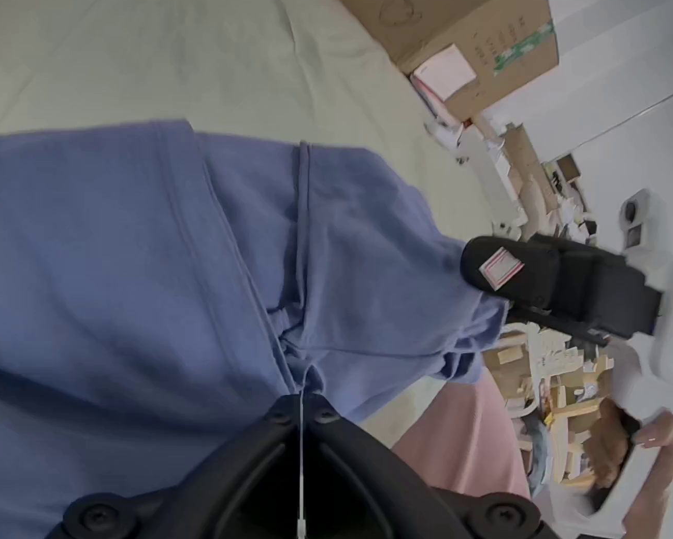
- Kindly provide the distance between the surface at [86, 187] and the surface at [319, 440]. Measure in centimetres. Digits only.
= 14.0
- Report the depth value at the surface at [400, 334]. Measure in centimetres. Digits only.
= 16.5
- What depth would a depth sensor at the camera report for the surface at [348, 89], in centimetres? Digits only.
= 32.3
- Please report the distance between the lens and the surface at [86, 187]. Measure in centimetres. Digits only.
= 9.6
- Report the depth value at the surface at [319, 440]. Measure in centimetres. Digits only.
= 7.6
